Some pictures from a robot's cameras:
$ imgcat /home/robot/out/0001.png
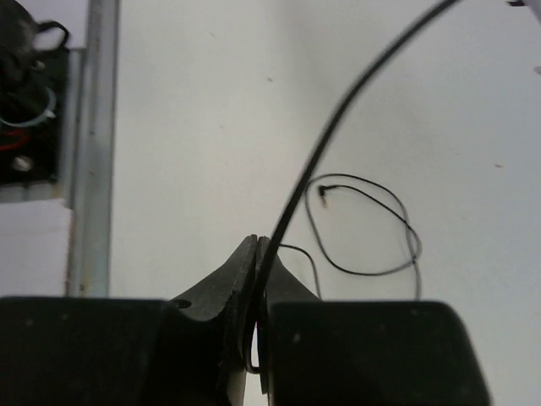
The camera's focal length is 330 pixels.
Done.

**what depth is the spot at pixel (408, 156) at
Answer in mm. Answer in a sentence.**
The spot at pixel (408, 156) appears at a camera distance of 432 millimeters.

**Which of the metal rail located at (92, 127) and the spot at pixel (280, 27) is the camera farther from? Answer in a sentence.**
Of the metal rail located at (92, 127) and the spot at pixel (280, 27), the one sitting further away is the spot at pixel (280, 27).

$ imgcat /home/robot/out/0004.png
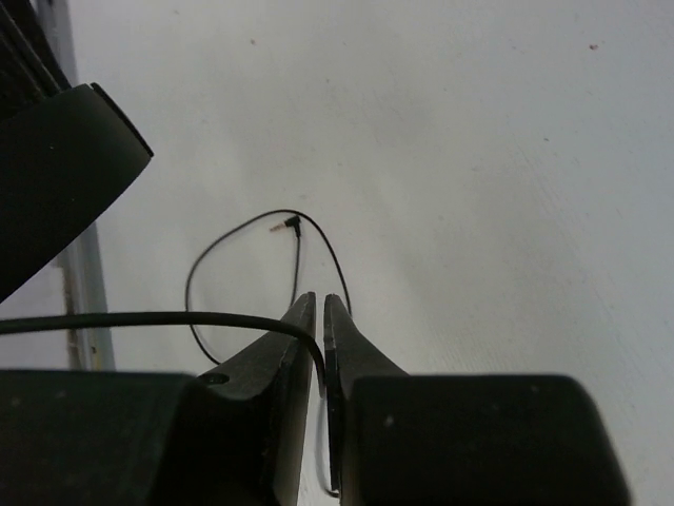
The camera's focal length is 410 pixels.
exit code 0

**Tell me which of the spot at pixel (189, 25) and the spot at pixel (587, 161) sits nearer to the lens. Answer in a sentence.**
Between the spot at pixel (189, 25) and the spot at pixel (587, 161), the one that comes first in depth is the spot at pixel (587, 161).

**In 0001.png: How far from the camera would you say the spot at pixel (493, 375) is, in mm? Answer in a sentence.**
From the lens, the spot at pixel (493, 375) is about 334 millimeters away.

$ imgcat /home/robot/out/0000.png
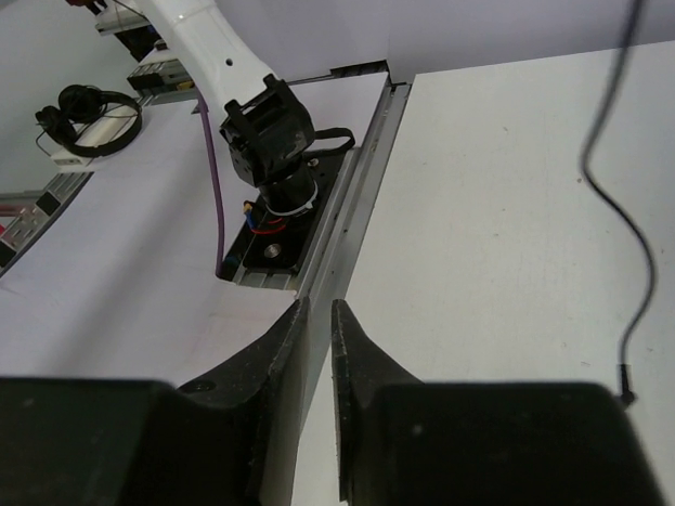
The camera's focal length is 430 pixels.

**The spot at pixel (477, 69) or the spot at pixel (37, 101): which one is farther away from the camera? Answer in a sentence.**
Checking the spot at pixel (477, 69) against the spot at pixel (37, 101), the farther from the camera turns out to be the spot at pixel (37, 101).

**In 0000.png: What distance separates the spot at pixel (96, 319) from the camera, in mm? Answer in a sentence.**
The depth of the spot at pixel (96, 319) is 502 millimeters.

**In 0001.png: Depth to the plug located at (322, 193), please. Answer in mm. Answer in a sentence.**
The plug located at (322, 193) is at a depth of 398 millimeters.

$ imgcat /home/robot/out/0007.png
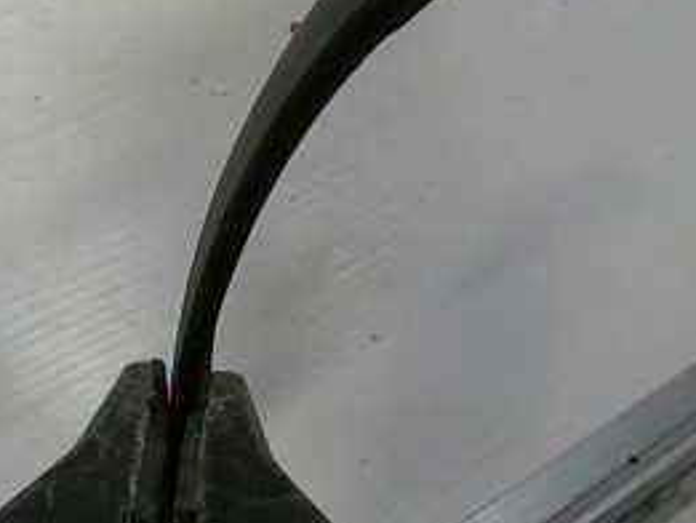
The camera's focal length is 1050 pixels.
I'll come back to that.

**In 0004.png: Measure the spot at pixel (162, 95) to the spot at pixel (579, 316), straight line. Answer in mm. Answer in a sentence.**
The spot at pixel (162, 95) and the spot at pixel (579, 316) sit about 449 millimeters from each other.

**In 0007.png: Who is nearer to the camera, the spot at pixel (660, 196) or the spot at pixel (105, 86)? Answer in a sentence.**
Of the spot at pixel (660, 196) and the spot at pixel (105, 86), the camera is closer to the spot at pixel (105, 86).

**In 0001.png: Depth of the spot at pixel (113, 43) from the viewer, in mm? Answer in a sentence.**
The camera is separated from the spot at pixel (113, 43) by 477 millimeters.

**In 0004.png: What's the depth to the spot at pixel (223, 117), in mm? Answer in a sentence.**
The distance between the lens and the spot at pixel (223, 117) is 416 millimeters.

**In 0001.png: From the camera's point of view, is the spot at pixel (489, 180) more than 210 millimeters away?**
yes

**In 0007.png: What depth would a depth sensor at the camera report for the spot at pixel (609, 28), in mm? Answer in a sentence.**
From where the picture was taken, the spot at pixel (609, 28) is about 355 millimeters away.

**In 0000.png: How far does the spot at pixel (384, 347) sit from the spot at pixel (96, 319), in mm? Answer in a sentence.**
Between the spot at pixel (96, 319) and the spot at pixel (384, 347), the distance is 355 millimeters.

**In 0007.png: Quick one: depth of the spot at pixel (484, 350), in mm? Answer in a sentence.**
From the lens, the spot at pixel (484, 350) is about 340 millimeters away.

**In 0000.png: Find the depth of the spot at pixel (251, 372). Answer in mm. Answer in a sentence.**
Relative to the camera, the spot at pixel (251, 372) sits at a depth of 83 millimeters.

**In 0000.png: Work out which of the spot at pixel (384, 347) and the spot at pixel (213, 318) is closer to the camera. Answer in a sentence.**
Measured from the camera, the closer of the spot at pixel (384, 347) and the spot at pixel (213, 318) is the spot at pixel (384, 347).

